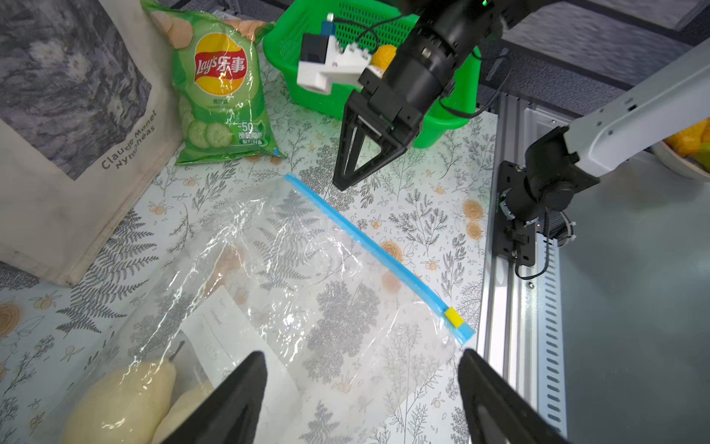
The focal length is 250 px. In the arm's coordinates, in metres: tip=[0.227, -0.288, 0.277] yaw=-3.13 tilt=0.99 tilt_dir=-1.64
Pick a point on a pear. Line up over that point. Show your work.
Pear: pixel (119, 412)
Going straight down, the gripper lands at: (336, 368)
Offset right in the picture ≈ -0.196 m
Offset up in the picture ≈ -0.032 m
Picture right, in the arm's axes = (cos(yaw), sin(yaw)) = (cos(-3.13), sin(-3.13)) = (-1.000, -0.012)
Picture up, in the arm's axes = (-sin(yaw), cos(yaw)) = (0.012, -1.000)
Move = offset right * picture right + offset up * picture up = -0.196 * (-1.000, -0.012) + (-0.032) * (0.012, -1.000) = (0.196, 0.034) m
Goal = tip + move = (0.227, -0.288) + (0.196, 0.034) = (0.423, -0.254) m
Length of the move = sqrt(0.196^2 + 0.034^2) = 0.199 m
Lined up before the move (within 0.02 m)? 0.199 >= 0.02, so no
